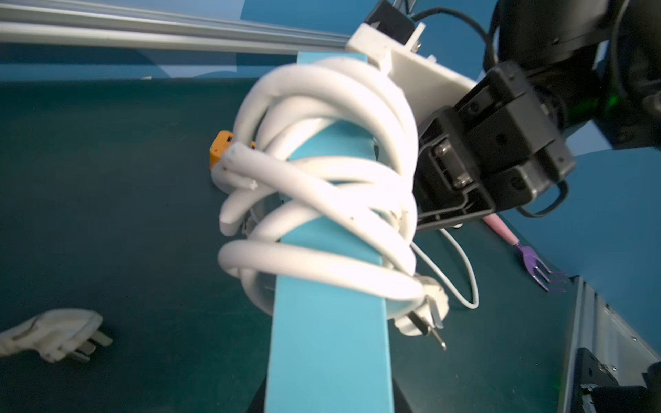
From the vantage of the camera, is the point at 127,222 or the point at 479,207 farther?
the point at 127,222

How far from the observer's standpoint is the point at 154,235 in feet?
0.770

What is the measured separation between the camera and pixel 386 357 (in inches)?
2.24

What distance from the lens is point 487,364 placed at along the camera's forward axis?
1.022ft

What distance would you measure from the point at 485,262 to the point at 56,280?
561mm

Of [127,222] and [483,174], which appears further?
[127,222]

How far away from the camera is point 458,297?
0.342 m

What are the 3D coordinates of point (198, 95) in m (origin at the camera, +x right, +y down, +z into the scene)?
(-0.193, -0.181, 0.352)

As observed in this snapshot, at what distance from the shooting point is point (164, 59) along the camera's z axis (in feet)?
1.138

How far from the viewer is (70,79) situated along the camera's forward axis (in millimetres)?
288

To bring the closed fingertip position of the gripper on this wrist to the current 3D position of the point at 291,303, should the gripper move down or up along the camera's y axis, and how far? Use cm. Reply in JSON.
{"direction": "up", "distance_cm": 3.0}

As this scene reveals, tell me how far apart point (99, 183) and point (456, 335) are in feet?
1.500

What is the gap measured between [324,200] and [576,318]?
0.627 m

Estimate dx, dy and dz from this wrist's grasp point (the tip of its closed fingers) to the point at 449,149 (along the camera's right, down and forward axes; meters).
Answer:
(0.069, -0.089, 0.034)

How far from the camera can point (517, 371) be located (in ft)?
1.068

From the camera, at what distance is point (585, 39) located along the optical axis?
0.132 metres

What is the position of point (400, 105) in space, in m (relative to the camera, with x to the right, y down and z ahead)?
(0.023, -0.033, 0.070)

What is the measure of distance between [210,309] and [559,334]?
55.7 centimetres

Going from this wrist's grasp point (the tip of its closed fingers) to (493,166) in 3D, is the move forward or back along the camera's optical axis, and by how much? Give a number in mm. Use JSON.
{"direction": "forward", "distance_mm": 31}

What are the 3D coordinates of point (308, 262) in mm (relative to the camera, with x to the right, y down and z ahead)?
(-5, 10, 61)

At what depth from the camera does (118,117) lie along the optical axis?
0.283 meters

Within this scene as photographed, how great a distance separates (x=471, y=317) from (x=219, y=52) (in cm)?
55.6

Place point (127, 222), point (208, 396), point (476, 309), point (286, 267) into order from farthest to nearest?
point (476, 309) → point (127, 222) → point (208, 396) → point (286, 267)

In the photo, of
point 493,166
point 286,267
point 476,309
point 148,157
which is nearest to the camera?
point 286,267

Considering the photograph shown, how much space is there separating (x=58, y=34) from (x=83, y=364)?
29.9cm

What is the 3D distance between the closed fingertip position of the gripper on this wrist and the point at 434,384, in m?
0.250
